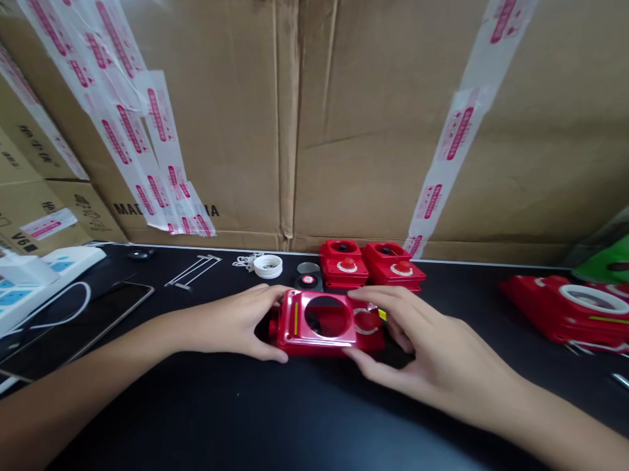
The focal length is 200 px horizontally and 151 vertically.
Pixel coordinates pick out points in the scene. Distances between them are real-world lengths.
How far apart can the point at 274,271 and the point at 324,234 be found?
15.2 cm

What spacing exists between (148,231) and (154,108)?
309 millimetres

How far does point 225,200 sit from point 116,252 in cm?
30.6

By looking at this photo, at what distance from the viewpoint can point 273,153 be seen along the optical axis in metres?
0.325

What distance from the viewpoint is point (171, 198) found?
14.22 inches

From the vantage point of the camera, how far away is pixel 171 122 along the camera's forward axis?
275mm

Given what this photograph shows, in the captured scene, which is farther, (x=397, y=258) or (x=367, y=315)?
(x=397, y=258)

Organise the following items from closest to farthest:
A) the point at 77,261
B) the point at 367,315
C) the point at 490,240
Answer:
the point at 367,315
the point at 77,261
the point at 490,240

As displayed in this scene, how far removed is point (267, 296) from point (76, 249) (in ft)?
1.509

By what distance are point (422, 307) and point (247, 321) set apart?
0.565ft

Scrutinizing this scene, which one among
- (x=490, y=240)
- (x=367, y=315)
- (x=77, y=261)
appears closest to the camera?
(x=367, y=315)

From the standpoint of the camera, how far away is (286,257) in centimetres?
42.7

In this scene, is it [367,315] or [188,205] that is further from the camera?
[188,205]

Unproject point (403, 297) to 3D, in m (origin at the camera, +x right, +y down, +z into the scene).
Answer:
(0.081, 0.077, 0.209)

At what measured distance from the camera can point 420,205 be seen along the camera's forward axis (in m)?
0.408

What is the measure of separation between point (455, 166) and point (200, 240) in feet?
1.671

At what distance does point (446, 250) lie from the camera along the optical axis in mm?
483

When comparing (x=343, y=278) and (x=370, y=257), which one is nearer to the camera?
(x=343, y=278)

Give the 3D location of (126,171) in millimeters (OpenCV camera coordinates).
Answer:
(-341, -154, 318)

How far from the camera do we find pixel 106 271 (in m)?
0.340

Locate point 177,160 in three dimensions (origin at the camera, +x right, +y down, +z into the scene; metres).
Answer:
(-0.233, -0.171, 0.314)

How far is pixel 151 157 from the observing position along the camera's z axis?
30.6cm

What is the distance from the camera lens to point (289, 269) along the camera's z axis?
40.1 cm
